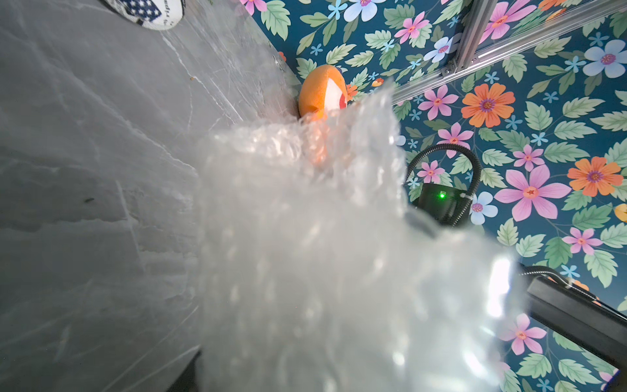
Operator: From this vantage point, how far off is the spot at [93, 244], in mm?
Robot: 106 mm
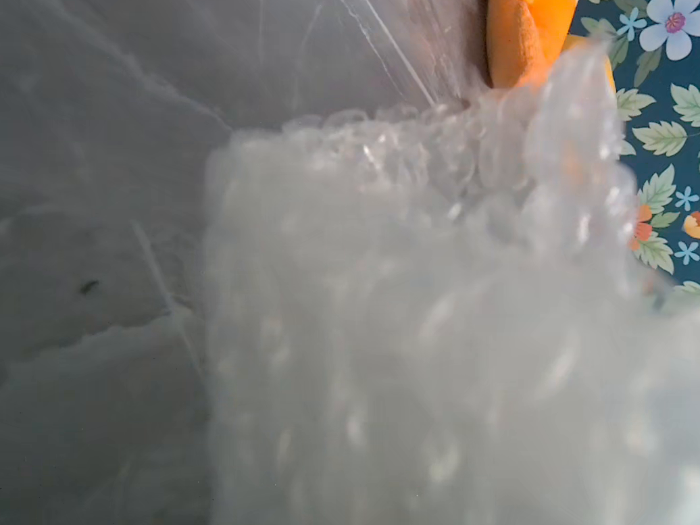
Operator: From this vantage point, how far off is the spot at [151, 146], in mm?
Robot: 121 mm
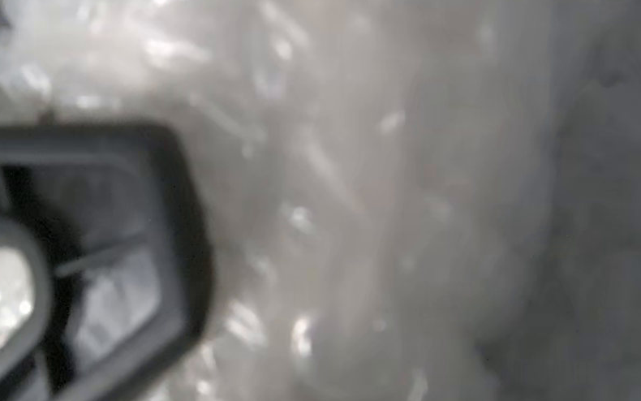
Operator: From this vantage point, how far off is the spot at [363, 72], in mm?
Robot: 57 mm
